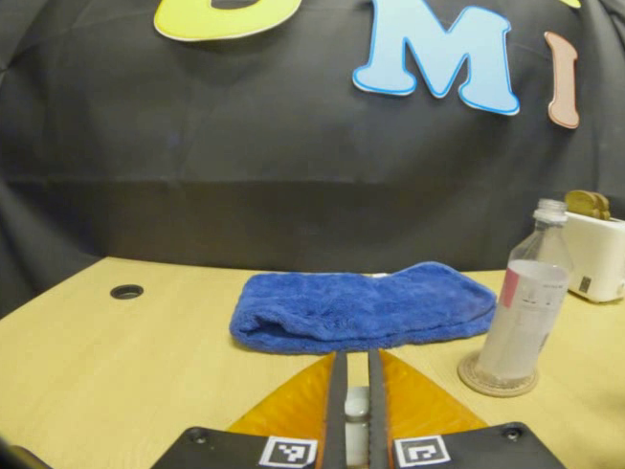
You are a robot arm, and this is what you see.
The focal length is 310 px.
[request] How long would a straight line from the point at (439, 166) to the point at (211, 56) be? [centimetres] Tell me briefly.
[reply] Roughly 50.5 cm.
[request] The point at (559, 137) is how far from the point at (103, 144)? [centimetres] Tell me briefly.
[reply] I get 102.9 cm.
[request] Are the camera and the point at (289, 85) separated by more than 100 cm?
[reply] nope
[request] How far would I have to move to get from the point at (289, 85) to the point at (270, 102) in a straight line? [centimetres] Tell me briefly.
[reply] Best guess: 5.0 cm.
